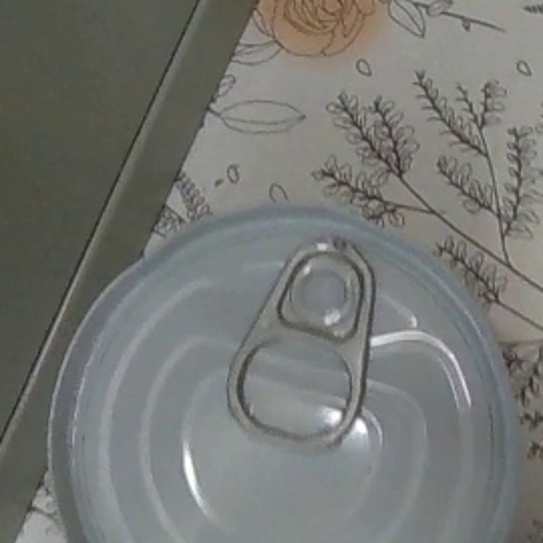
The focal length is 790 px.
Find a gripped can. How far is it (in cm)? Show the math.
Position in the image: (286, 451)
Edges: (65, 522), (505, 382)
Size in the image = √((505 − 65)² + (522 − 382)²) = 462 px
Actual size ≈ 7.3 cm
Depth = focal length × actual size ÷ size in the image = 790 × 7.3 ÷ 462 = 12.5 cm
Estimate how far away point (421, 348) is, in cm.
11.9
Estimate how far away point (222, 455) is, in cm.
12.2
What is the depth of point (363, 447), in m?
0.118
